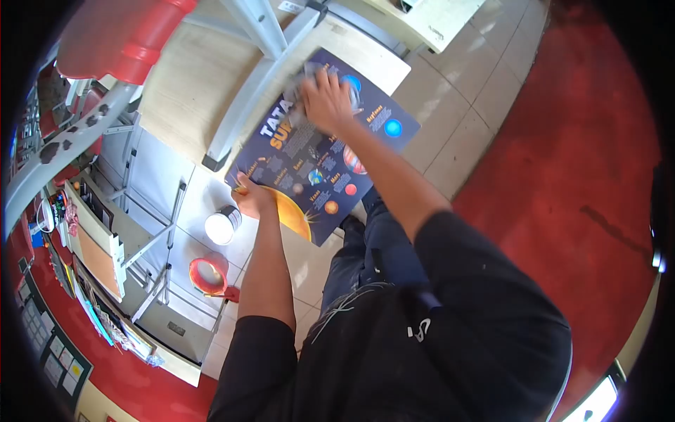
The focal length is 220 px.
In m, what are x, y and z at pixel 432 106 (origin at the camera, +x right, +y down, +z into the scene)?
(1.284, -1.492, 2.454)

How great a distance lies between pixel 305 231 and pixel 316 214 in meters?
0.052

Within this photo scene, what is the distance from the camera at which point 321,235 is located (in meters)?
0.543

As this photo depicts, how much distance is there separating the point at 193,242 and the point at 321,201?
1.233 m

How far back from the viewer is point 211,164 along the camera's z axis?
419 mm

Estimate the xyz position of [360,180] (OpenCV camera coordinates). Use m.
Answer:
(0.054, -0.084, 0.503)

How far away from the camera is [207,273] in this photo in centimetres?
121.7

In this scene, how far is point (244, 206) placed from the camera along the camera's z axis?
1.554ft

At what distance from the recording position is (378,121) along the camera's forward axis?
17.79 inches

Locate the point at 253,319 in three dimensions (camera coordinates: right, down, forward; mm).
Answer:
(-122, 150, 271)

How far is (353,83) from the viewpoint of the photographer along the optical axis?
1.314ft

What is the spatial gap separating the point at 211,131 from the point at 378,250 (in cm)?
55.8

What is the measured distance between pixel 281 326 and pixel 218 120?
1.564 ft

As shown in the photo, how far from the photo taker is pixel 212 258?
1.222m

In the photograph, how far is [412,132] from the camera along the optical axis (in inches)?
18.22

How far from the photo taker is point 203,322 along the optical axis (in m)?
1.460

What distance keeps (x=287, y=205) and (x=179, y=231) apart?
1238 millimetres

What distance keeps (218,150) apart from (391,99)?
40.7 centimetres
